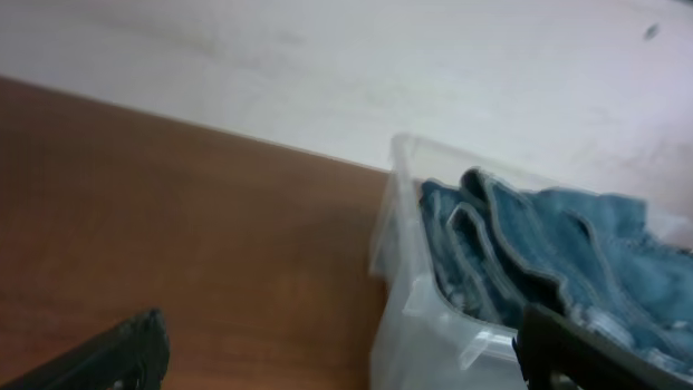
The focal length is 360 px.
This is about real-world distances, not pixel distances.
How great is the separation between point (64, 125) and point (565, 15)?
728 millimetres

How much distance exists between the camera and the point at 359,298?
0.361 metres

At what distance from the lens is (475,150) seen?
25.33 inches

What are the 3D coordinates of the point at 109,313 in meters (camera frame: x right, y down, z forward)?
(-0.178, 0.090, 0.270)

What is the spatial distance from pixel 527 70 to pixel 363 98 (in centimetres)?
26.6

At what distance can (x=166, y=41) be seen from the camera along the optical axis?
21.29 inches

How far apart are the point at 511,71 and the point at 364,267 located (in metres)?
0.409

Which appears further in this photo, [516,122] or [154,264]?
[516,122]

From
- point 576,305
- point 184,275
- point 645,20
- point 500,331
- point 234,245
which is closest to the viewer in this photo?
point 500,331

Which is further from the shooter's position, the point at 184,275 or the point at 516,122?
the point at 516,122

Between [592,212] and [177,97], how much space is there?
59.8cm

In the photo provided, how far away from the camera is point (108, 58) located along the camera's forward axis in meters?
0.549

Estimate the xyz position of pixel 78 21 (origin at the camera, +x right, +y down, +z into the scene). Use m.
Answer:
(-0.391, -0.253, 0.523)

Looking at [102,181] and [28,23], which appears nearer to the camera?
[102,181]

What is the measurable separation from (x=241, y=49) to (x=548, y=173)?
22.69 inches

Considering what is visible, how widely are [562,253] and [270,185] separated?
0.351 meters

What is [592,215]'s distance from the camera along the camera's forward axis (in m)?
0.390

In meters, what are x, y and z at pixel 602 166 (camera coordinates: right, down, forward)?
(0.472, -0.053, 0.664)

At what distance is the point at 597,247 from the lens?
1.048 ft

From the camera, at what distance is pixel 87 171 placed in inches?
16.12

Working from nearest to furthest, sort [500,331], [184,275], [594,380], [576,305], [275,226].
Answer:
[594,380]
[500,331]
[576,305]
[184,275]
[275,226]

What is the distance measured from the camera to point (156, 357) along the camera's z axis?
0.294 ft

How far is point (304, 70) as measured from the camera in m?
0.569
